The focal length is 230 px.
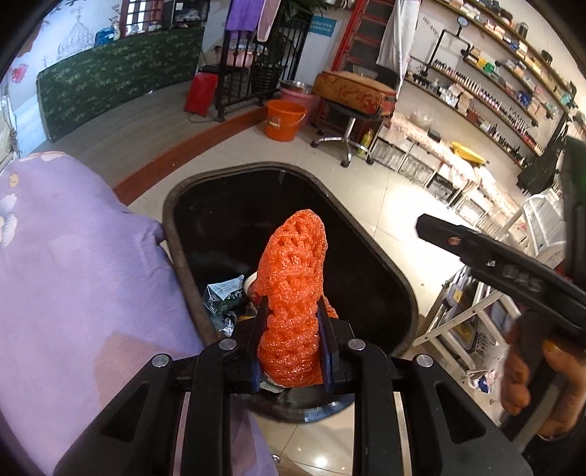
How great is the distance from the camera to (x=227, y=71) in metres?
1.161

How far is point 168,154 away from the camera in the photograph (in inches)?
42.14

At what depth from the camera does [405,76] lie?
51.93 inches

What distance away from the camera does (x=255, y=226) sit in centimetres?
38.7

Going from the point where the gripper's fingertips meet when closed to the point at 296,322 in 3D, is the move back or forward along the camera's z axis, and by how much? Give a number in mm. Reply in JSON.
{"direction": "back", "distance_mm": 40}

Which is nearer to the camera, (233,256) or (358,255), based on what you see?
(358,255)

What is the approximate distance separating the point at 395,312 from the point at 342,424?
0.668 m

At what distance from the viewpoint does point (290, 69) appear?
1.753 metres

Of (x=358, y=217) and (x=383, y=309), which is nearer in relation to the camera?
(x=383, y=309)

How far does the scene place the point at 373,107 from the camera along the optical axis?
3.824ft

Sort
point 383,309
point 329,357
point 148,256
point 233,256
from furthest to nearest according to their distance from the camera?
point 233,256 → point 383,309 → point 148,256 → point 329,357

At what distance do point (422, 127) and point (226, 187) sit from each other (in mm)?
1974

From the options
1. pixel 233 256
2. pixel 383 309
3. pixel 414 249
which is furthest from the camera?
pixel 414 249

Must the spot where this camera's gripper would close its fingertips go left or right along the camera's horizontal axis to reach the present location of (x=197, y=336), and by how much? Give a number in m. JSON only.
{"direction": "left", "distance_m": 0.078}

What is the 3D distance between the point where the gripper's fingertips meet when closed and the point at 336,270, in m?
0.208

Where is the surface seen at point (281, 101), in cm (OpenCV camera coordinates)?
(-10.5, -114.2, 151.8)

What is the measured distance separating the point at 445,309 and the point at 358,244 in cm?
75.6

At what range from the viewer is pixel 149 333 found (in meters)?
0.123

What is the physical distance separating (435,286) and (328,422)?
901 millimetres

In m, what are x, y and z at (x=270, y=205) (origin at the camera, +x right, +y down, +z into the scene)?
(-0.040, -0.066, 0.362)

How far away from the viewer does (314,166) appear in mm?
1474

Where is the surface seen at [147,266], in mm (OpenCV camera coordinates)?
(-121, 17, 156)

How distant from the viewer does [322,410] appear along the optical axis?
135mm

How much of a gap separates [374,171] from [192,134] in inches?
53.68

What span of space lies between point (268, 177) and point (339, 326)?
27.9cm

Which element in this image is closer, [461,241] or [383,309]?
[461,241]

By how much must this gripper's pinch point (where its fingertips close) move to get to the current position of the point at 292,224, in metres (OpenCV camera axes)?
(-0.001, -0.047, 0.000)
